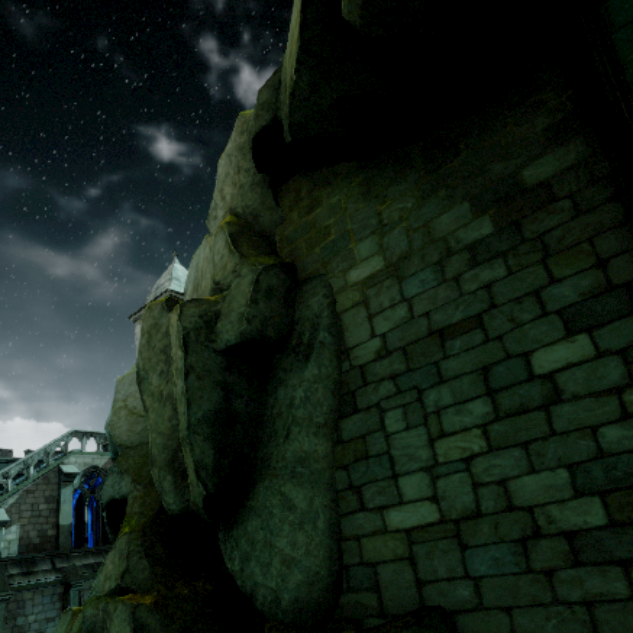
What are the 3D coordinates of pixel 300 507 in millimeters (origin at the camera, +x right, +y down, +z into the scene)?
(-305, 3724, 8662)

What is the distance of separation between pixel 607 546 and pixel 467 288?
4.38 metres

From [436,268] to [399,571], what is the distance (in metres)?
5.32

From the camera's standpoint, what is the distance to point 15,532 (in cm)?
2241

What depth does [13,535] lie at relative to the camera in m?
22.3

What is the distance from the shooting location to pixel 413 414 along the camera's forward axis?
26.1 feet

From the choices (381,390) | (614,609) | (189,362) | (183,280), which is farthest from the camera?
(183,280)

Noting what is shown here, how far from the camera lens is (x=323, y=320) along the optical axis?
9731 millimetres

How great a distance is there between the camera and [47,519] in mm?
23672

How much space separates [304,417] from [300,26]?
7.16m

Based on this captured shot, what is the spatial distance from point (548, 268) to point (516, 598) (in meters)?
4.95

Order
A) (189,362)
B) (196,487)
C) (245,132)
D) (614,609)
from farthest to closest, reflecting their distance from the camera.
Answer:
1. (245,132)
2. (189,362)
3. (196,487)
4. (614,609)

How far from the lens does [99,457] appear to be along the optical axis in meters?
27.0

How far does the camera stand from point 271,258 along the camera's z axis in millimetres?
11071

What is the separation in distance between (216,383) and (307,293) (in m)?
2.77

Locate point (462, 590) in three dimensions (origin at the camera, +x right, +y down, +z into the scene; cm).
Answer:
(224, 419, 659)

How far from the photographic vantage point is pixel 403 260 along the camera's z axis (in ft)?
29.6

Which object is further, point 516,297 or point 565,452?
point 516,297

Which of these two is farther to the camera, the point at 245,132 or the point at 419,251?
the point at 245,132

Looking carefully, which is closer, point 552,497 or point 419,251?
point 552,497

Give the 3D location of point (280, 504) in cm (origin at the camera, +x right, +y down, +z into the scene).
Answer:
(-72, 376, 890)

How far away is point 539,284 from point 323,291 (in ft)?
14.3

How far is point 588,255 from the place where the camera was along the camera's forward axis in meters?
6.89
